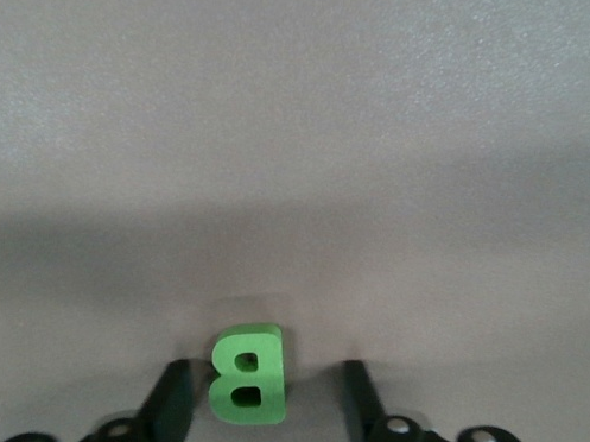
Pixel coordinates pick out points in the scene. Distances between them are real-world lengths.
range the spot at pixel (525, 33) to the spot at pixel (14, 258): 17.8 centimetres
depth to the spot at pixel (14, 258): 15.3 centimetres
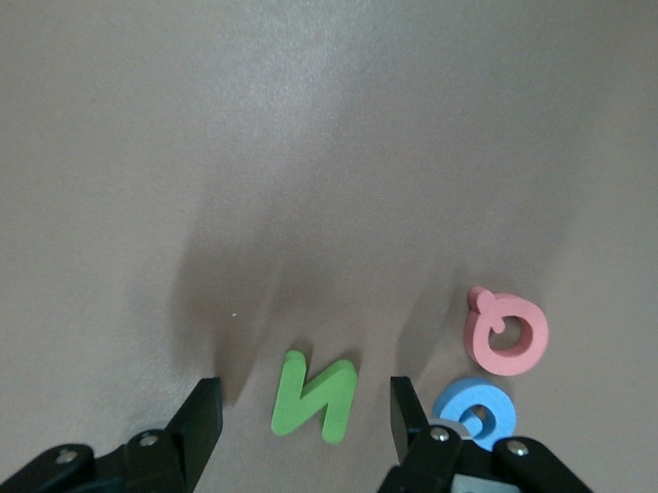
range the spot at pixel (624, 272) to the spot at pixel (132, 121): 21.0 centimetres
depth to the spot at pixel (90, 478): 10.2 centimetres
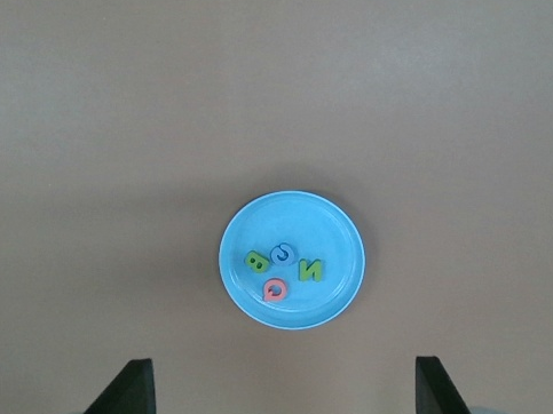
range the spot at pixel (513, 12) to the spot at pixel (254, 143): 37.0 centimetres
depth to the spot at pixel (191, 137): 60.7 centimetres
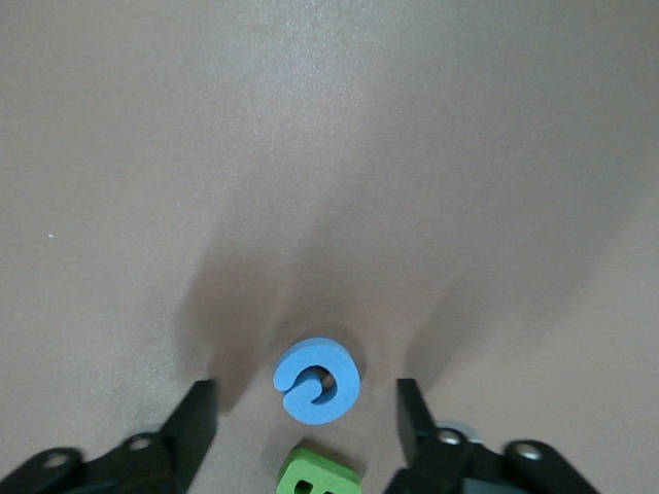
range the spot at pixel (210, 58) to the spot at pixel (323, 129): 4.7 centimetres
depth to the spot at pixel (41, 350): 15.1 centimetres
